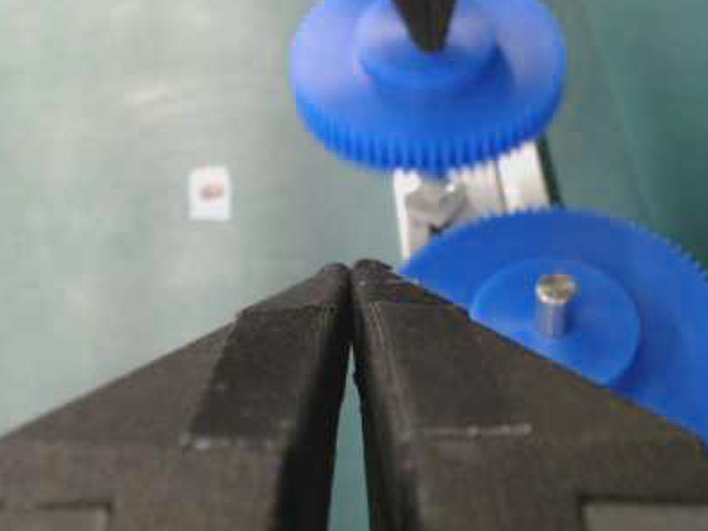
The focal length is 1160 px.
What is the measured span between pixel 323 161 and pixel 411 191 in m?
0.064

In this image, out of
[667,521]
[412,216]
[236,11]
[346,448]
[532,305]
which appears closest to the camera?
[667,521]

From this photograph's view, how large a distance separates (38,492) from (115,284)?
41.3 cm

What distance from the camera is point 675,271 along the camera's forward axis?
1.306 ft

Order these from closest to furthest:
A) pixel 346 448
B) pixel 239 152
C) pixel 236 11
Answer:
pixel 346 448 → pixel 239 152 → pixel 236 11

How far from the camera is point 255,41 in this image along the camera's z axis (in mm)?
576

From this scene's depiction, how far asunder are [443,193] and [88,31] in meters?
0.239

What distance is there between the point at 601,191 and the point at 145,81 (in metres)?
0.228

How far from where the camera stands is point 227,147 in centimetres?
53.0

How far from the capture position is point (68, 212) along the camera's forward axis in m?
0.513

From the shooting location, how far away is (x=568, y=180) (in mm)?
496

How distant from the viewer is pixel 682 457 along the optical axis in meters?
0.082

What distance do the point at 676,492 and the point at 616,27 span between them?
508 millimetres

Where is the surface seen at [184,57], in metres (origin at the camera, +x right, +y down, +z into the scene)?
(-0.084, -0.103, 0.574)

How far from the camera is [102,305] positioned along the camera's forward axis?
47.8cm

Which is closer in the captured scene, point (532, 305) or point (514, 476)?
point (514, 476)

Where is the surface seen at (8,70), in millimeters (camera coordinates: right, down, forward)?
(-172, -97, 580)

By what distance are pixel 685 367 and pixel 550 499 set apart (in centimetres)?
31.3

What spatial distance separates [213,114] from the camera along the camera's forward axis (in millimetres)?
545

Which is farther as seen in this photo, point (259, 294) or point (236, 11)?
point (236, 11)

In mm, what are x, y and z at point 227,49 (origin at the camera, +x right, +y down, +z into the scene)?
(-63, -107, 574)

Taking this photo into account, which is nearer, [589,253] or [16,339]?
[589,253]

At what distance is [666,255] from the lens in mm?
403
